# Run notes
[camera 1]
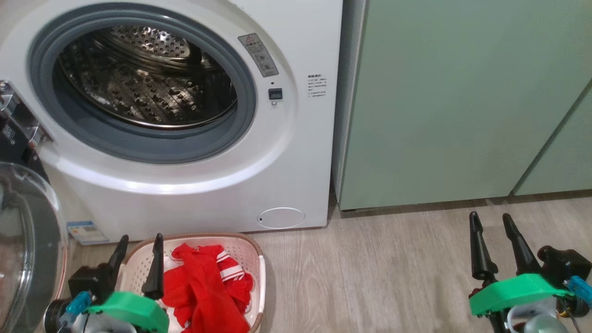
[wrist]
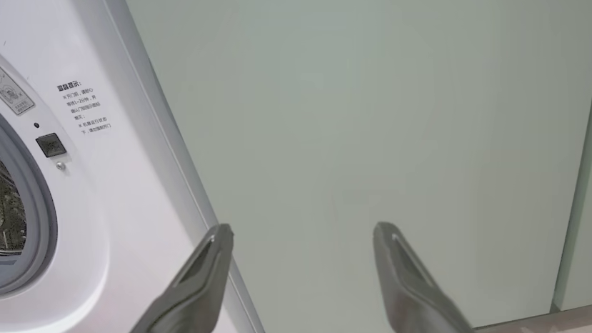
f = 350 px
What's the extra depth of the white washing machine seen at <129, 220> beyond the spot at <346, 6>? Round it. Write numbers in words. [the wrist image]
Seven centimetres.
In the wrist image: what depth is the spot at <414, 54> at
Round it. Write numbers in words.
Thirty-four centimetres.
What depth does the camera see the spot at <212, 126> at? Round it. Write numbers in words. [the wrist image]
Thirty-six centimetres.
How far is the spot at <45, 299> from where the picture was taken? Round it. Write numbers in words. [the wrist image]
Forty-six centimetres.
